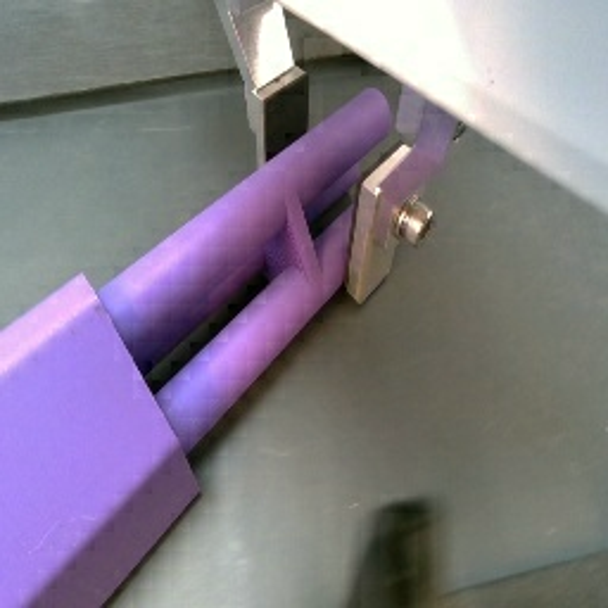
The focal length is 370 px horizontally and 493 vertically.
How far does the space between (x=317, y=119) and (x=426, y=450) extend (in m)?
0.143

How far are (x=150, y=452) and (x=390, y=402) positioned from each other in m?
0.074

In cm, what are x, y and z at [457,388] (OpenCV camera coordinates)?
(5.3, 2.0, 12.3)

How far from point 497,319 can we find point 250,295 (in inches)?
3.63

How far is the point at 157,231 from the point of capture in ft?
0.541

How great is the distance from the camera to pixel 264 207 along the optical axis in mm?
113

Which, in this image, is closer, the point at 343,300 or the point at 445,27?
the point at 445,27

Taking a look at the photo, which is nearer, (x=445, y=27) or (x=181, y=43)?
(x=445, y=27)

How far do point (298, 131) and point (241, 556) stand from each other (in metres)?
0.115

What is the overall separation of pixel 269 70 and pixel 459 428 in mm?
113

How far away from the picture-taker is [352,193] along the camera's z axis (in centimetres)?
17.0

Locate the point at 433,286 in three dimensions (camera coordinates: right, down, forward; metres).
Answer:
(0.053, -0.006, 0.144)

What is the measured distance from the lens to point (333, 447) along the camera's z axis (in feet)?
0.378

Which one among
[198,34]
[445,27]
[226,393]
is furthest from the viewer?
[198,34]

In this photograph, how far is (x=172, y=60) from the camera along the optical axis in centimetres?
21.3

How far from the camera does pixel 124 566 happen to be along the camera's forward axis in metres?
0.095

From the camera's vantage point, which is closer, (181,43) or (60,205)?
(60,205)

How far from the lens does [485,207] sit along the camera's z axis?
16.3cm

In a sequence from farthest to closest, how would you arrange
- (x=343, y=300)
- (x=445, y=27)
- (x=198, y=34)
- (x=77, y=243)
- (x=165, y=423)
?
(x=198, y=34), (x=77, y=243), (x=343, y=300), (x=165, y=423), (x=445, y=27)

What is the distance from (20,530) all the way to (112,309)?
0.039 metres

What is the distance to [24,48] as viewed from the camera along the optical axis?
0.207m

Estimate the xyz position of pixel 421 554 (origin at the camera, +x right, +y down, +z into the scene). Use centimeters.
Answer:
(3.4, 5.0, 10.0)

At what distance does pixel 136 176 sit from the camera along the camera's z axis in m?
0.184
